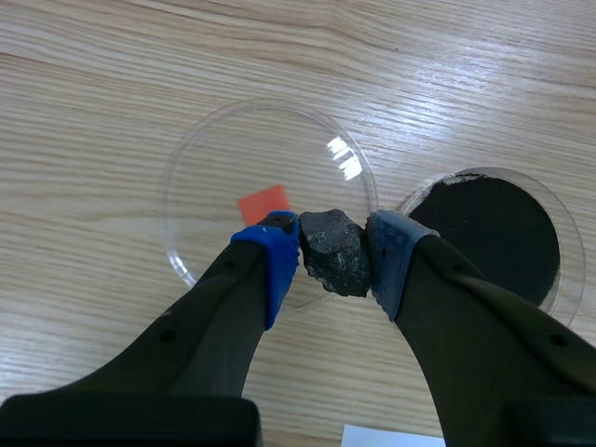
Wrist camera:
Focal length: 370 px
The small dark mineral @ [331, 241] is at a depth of 13.9 cm.
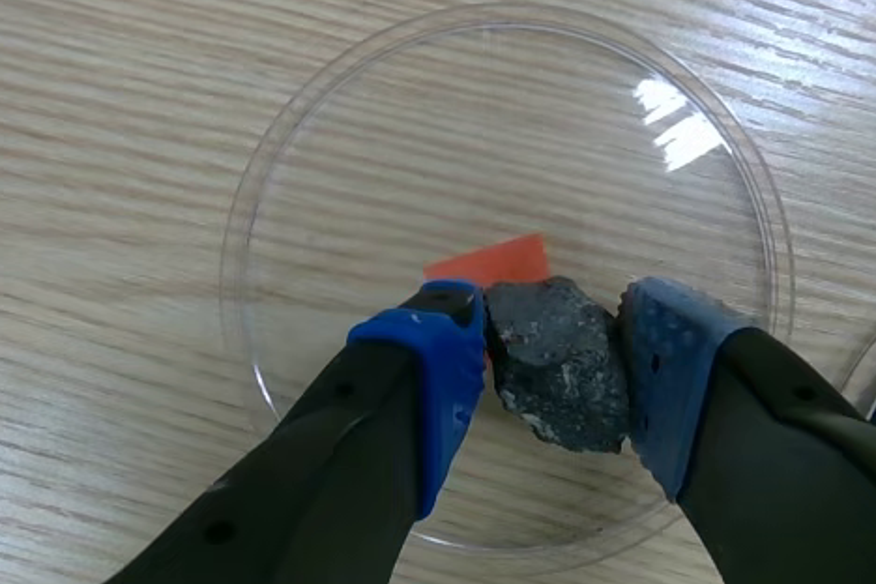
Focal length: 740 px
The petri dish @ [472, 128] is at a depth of 13.2 cm.
